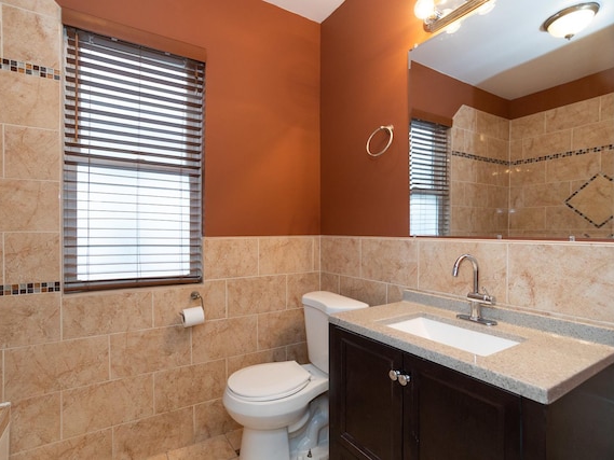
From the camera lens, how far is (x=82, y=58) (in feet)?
5.39

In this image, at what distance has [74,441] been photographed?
1601 millimetres

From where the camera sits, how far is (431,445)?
1.02 meters

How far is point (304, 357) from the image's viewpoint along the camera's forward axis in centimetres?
234

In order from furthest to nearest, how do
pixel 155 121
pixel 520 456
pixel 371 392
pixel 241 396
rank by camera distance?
pixel 155 121 > pixel 241 396 > pixel 371 392 > pixel 520 456

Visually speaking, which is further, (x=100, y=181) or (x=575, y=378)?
(x=100, y=181)

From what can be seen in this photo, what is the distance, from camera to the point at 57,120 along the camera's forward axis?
157cm

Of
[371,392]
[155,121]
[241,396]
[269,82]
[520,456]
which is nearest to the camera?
[520,456]

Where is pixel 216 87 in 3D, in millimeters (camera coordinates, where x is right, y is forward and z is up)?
(-560, 1993, 876)

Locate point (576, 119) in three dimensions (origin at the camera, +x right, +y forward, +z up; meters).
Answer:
(0.95, 1.19, 0.39)

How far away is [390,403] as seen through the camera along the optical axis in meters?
1.15

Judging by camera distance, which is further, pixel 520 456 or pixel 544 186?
pixel 544 186

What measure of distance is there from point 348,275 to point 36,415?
5.86 ft

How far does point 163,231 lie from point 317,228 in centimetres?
106

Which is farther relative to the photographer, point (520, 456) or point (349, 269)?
point (349, 269)

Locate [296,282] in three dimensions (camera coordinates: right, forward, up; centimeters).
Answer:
(-8, 229, -37)

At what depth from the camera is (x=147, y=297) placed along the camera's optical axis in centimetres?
177

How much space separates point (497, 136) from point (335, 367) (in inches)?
47.4

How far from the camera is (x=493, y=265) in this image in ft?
4.59

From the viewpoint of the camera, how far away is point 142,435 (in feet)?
5.80

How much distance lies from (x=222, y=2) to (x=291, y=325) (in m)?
2.14

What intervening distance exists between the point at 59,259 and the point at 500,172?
207 centimetres

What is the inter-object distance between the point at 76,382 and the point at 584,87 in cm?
251
